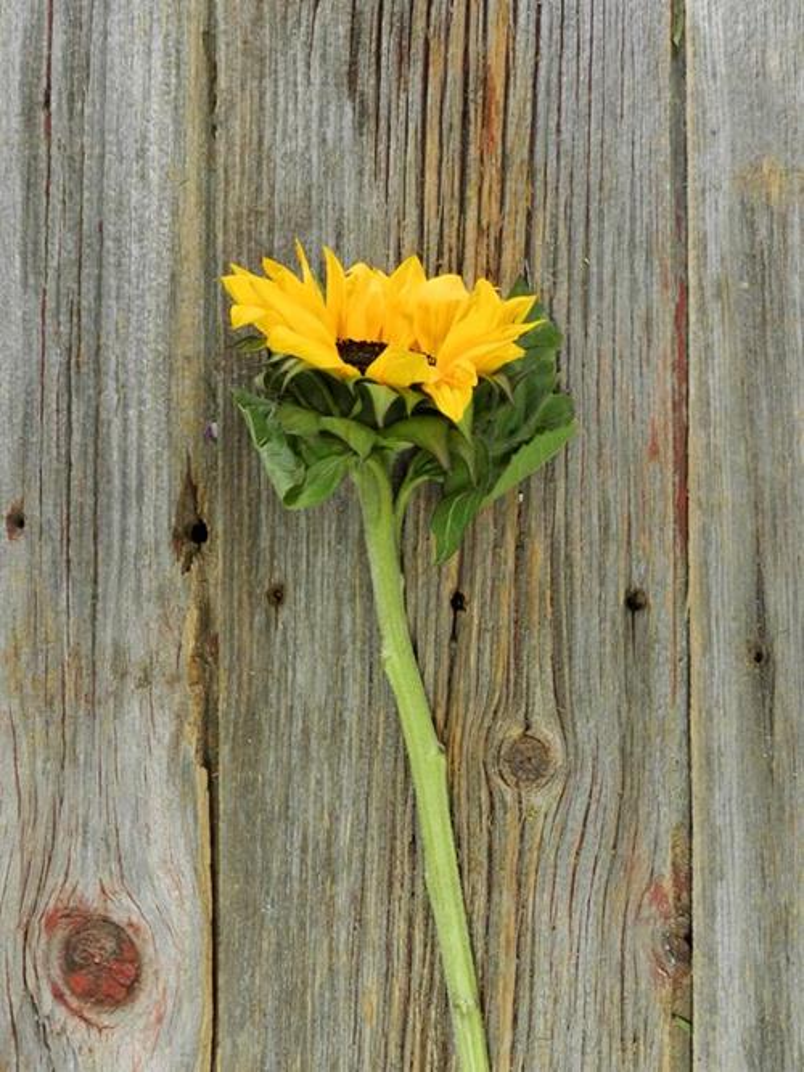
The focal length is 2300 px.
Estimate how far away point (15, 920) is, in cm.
75.7
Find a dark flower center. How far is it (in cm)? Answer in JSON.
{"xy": [364, 352], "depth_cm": 69.6}
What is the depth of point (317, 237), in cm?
74.8
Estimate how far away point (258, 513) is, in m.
0.75
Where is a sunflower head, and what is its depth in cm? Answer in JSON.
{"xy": [397, 383], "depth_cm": 68.2}
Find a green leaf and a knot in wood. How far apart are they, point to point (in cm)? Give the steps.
Green leaf: pixel (270, 442), depth ≈ 70.7 cm
Knot in wood: pixel (100, 963), depth ≈ 75.1 cm
Gap across the image ≈ 17.8 cm
Depth gap = 75.1 − 70.7 = 4.4 cm
Total distance = √(gap across the image² + depth gap²) = √(17.8² + 4.4²) = 18.3 cm
